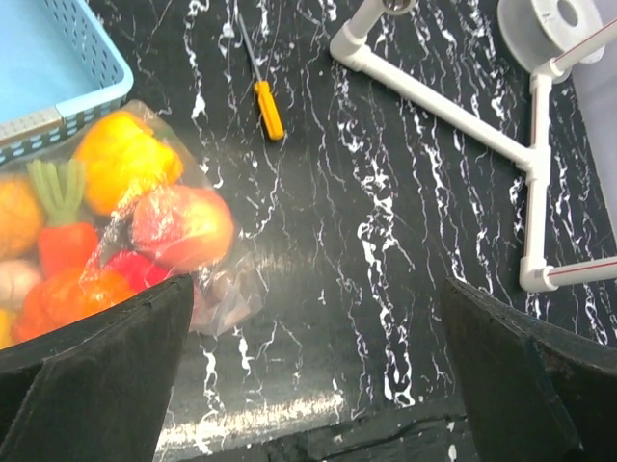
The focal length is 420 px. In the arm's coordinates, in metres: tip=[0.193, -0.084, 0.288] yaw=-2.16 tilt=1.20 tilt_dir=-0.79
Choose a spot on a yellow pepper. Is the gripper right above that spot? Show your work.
Yellow pepper: at (131, 163)
Going straight down, the gripper lands at: (181, 325)
Gap right in the image ≈ -0.061 m
Gap up in the image ≈ 0.119 m
Image right, in the arm's axes = (cos(yaw), sin(yaw)) = (cos(-2.16), sin(-2.16)) = (-0.556, -0.831)
Image up, in the arm's axes = (-sin(yaw), cos(yaw)) = (0.831, -0.556)
Move = gap right · image right + gap up · image up = -0.061 · (-0.556, -0.831) + 0.119 · (0.831, -0.556) = (0.133, -0.015) m
New position = tip + move = (0.193, -0.084) + (0.133, -0.015) = (0.326, -0.099) m
Length of the move = √(0.133² + (-0.015)²) = 0.134 m
Lined up (within 0.02 m)? 0.134 ≥ 0.02, so no
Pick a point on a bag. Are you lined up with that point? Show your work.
Bag: at (97, 217)
Going straight down, the gripper lands at: (181, 325)
Gap right in the image ≈ -0.079 m
Gap up in the image ≈ 0.076 m
Image right, in the arm's axes = (cos(yaw), sin(yaw)) = (cos(-2.16), sin(-2.16)) = (-0.556, -0.831)
Image up, in the arm's axes = (-sin(yaw), cos(yaw)) = (0.831, -0.556)
Move = gap right · image right + gap up · image up = -0.079 · (-0.556, -0.831) + 0.076 · (0.831, -0.556) = (0.107, 0.023) m
New position = tip + move = (0.193, -0.084) + (0.107, 0.023) = (0.300, -0.061) m
Length of the move = √(0.107² + 0.023²) = 0.109 m
Lined up (within 0.02 m)? 0.109 ≥ 0.02, so no
